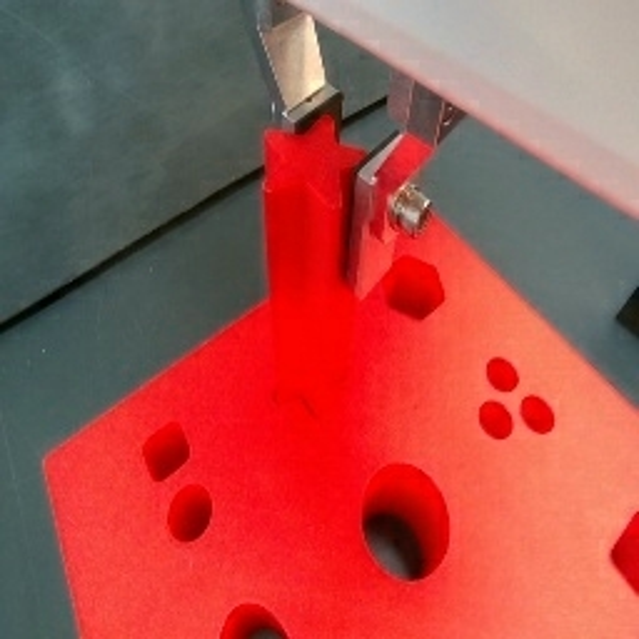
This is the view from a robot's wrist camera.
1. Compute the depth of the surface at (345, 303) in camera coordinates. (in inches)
Roughly 5.8 inches.
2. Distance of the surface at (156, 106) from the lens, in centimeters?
Roughly 29.4 centimeters.
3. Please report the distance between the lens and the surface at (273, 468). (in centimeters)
Roughly 16.9 centimeters.
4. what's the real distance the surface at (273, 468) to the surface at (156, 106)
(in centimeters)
Roughly 23.5 centimeters.
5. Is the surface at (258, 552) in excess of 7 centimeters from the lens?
Yep.
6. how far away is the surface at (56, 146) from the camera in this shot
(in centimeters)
Roughly 26.8 centimeters.
